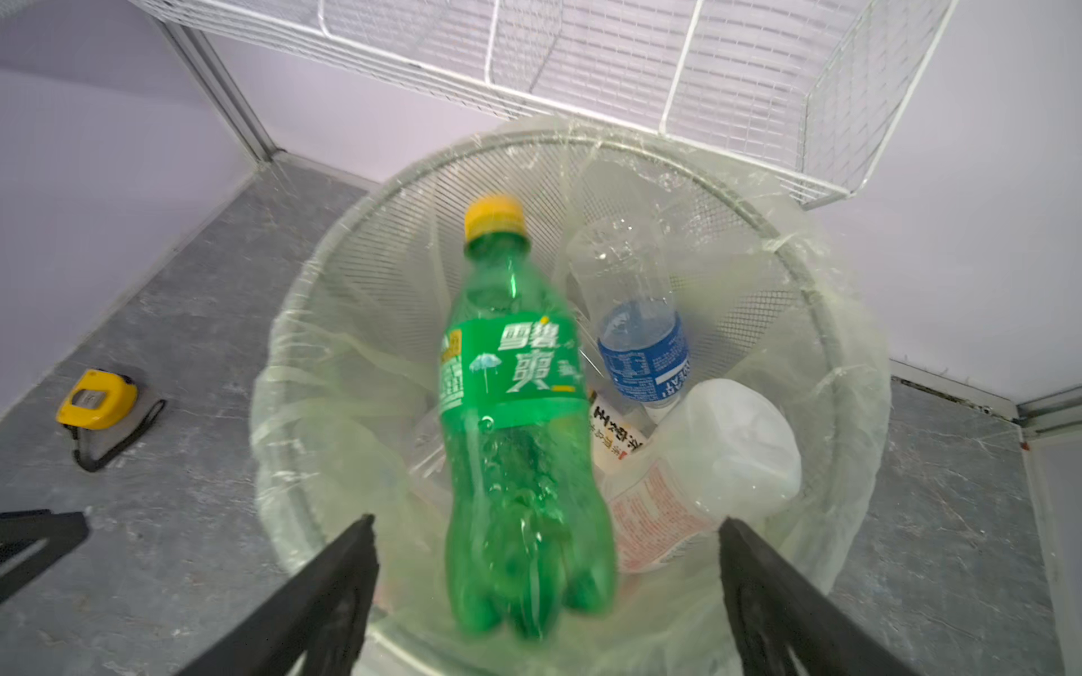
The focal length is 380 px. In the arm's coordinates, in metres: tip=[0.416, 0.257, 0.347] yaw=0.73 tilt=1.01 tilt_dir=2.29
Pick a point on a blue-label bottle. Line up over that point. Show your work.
Blue-label bottle: at (641, 328)
Going straight down, the gripper lands at: (540, 570)
Gap right in the picture ≈ 0.062 m
Gap up in the picture ≈ 0.130 m
Picture right, in the arm's axes = (cos(yaw), sin(yaw)) = (cos(0.73), sin(0.73)) = (0.745, 0.667)
Picture up, in the arm's axes = (-sin(yaw), cos(yaw)) = (-0.667, 0.745)
Move = gap right * picture right + gap up * picture up = 0.062 * (0.745, 0.667) + 0.130 * (-0.667, 0.745) = (-0.041, 0.138) m
Goal = tip + move = (0.416, 0.257) + (-0.041, 0.138) = (0.375, 0.395) m
Length of the move = sqrt((-0.041)^2 + 0.138^2) = 0.144 m
Already lined up (within 0.02 m)? 0.144 >= 0.02, so no
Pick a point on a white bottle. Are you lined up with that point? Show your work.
White bottle: at (719, 463)
Going straight down, the gripper lands at: (540, 570)
Gap right in the picture ≈ 0.068 m
Gap up in the picture ≈ 0.032 m
Picture right, in the arm's axes = (cos(yaw), sin(yaw)) = (cos(0.73), sin(0.73)) = (0.745, 0.667)
Picture up, in the arm's axes = (-sin(yaw), cos(yaw)) = (-0.667, 0.745)
Move = gap right * picture right + gap up * picture up = 0.068 * (0.745, 0.667) + 0.032 * (-0.667, 0.745) = (0.029, 0.069) m
Goal = tip + move = (0.416, 0.257) + (0.029, 0.069) = (0.445, 0.326) m
Length of the move = sqrt(0.029^2 + 0.069^2) = 0.075 m
Lined up (within 0.02 m)? 0.075 >= 0.02, so no
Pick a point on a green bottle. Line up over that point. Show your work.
Green bottle: at (515, 421)
Going straight down, the gripper lands at: (540, 570)
Gap right in the picture ≈ -0.015 m
Gap up in the picture ≈ 0.039 m
Picture right, in the arm's axes = (cos(yaw), sin(yaw)) = (cos(0.73), sin(0.73)) = (0.745, 0.667)
Picture up, in the arm's axes = (-sin(yaw), cos(yaw)) = (-0.667, 0.745)
Move = gap right * picture right + gap up * picture up = -0.015 * (0.745, 0.667) + 0.039 * (-0.667, 0.745) = (-0.037, 0.019) m
Goal = tip + move = (0.416, 0.257) + (-0.037, 0.019) = (0.379, 0.276) m
Length of the move = sqrt((-0.037)^2 + 0.019^2) = 0.042 m
Already lined up (within 0.02 m)? 0.042 >= 0.02, so no
